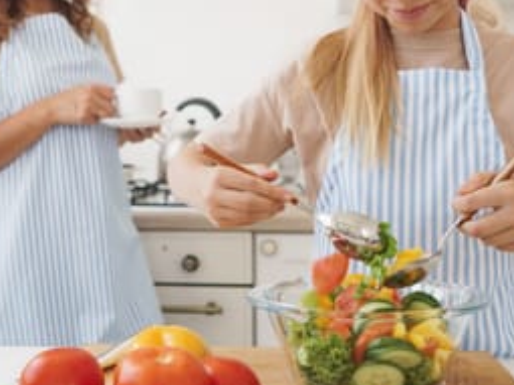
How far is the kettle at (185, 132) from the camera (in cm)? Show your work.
Opposite edges: (217, 104), (156, 177)
Physical size ≈ 24.4 cm
Size in the image = sqrt((217 - 156)^2 + (177 - 104)^2) = 95 px
Focal length ≈ 850 px
Depth = focal length * physical size / size in the image = 850 * 24.4 / 95 = 218.3 cm
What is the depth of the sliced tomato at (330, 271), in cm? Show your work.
Opposite edges: (328, 254), (328, 294)
Physical size ≈ 4.0 cm
Size in the image = 294 - 254 = 40 px
Depth = focal length * physical size / size in the image = 850 * 4.0 / 40 = 85.0 cm
